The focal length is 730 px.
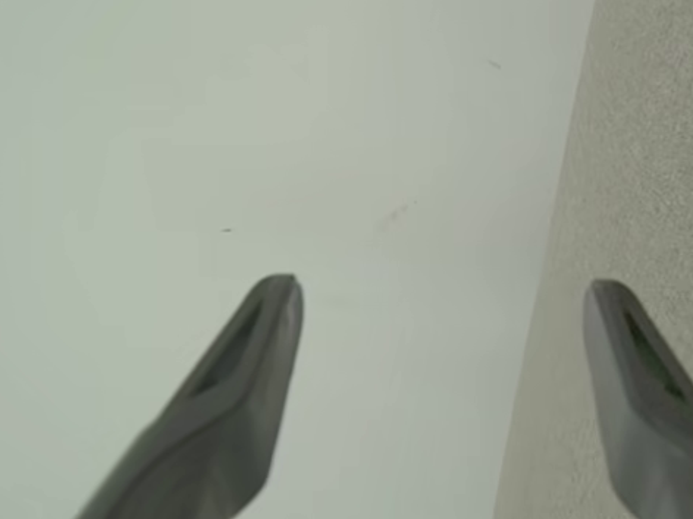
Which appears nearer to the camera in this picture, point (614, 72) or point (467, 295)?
point (614, 72)

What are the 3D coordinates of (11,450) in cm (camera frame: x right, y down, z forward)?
(-39.0, 22.5, 91.3)

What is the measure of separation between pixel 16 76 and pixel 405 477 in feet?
1.99

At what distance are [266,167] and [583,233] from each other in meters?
0.42

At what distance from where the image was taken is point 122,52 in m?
0.67

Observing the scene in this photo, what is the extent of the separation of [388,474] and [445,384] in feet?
0.52

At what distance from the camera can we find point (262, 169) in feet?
2.33

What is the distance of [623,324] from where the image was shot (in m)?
0.10

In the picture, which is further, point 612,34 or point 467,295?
point 467,295

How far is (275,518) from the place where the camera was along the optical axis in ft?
3.13

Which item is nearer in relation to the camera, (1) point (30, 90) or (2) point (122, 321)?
(1) point (30, 90)

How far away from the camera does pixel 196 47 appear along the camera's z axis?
2.155 feet

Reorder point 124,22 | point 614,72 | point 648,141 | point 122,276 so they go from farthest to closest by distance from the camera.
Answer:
point 122,276 → point 124,22 → point 614,72 → point 648,141

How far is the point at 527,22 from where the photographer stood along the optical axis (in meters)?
0.62

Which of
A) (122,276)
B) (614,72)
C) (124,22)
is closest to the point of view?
(614,72)

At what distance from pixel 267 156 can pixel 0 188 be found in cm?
25.7

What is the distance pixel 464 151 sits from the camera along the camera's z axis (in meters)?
0.68

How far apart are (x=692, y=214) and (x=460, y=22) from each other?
446 millimetres

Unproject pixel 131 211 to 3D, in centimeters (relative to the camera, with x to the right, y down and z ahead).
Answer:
(-20.7, -4.7, 74.5)

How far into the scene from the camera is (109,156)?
71.6cm

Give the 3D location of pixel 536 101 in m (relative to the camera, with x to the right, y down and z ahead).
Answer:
(0.175, -0.147, 0.654)

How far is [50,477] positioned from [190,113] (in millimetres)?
513

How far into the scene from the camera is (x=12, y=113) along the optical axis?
70.2 centimetres
